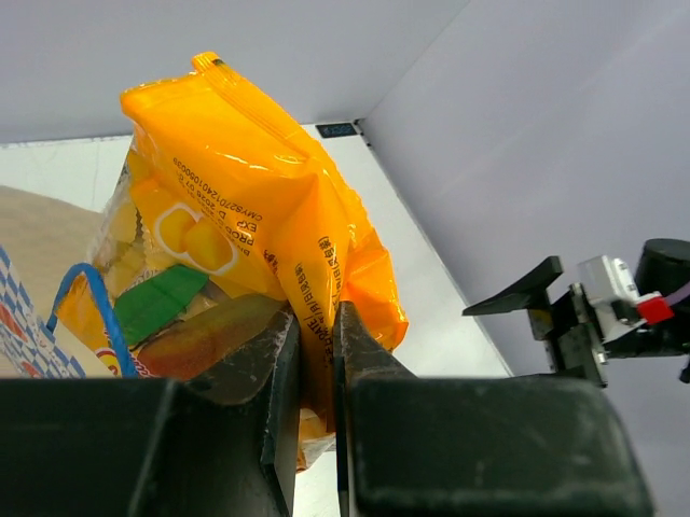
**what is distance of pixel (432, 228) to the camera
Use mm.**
919

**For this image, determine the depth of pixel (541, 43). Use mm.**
684

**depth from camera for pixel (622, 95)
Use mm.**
632

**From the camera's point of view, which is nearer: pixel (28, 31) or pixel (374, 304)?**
pixel (374, 304)

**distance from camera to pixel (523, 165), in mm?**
756

